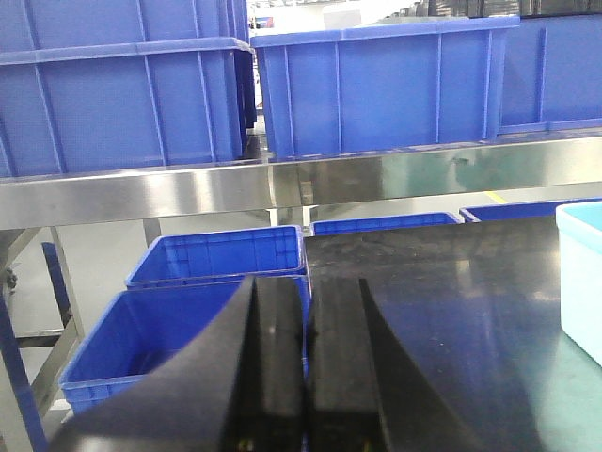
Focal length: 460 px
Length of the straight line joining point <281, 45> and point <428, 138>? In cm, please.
around 23.6 centimeters
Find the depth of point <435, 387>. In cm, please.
around 32.8 centimeters
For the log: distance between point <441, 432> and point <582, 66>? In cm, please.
around 83.1 centimeters
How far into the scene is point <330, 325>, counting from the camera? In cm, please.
around 9.6 centimeters
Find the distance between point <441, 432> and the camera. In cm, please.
around 6.7 centimeters
